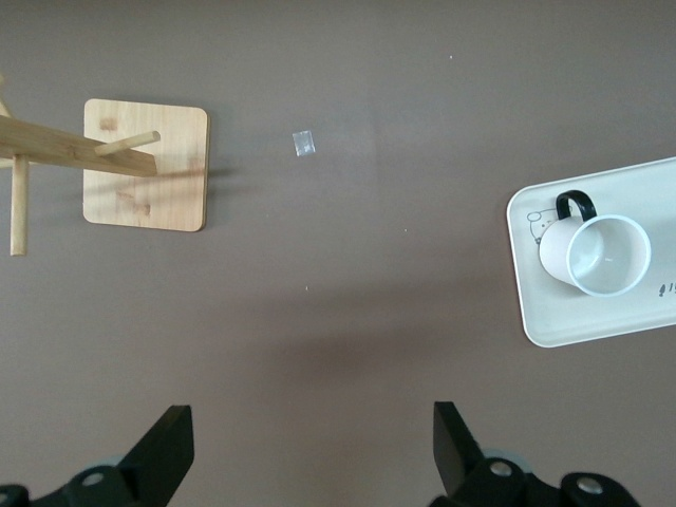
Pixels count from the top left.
depth reading for the point at (x=652, y=43): 0.503 meters
the point at (x=631, y=166) camera distance: 0.517 meters
depth of the point at (x=644, y=381): 0.552 meters
the point at (x=348, y=157) z-depth: 0.527 meters
the point at (x=652, y=43) distance from the point at (x=284, y=451): 0.712 meters
the point at (x=644, y=381) distance from the point at (x=92, y=190): 0.781 meters
